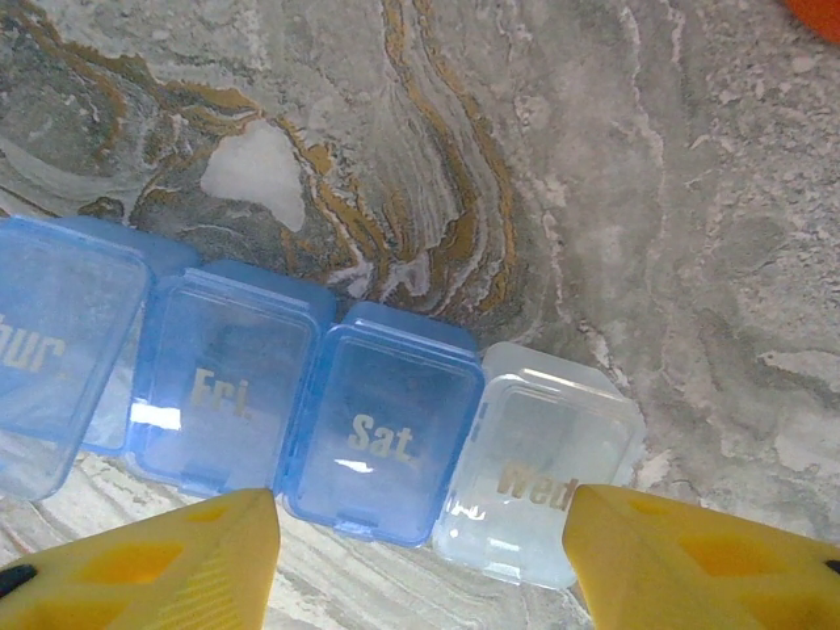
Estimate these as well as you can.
(1) What direction, left or right, puts the gripper in line with the blue translucent container located at (234, 328)?
Solution: left
(2) From the fingertips, how would one move along the gripper's axes to arrive at the pill box located at (555, 429)?
Solution: right: 22 mm, up: 16 mm, forward: 3 mm
(3) Forward gap along the gripper's pointing direction between gripper tips and the blue translucent container located at (234, 328)?
Solution: 7 mm
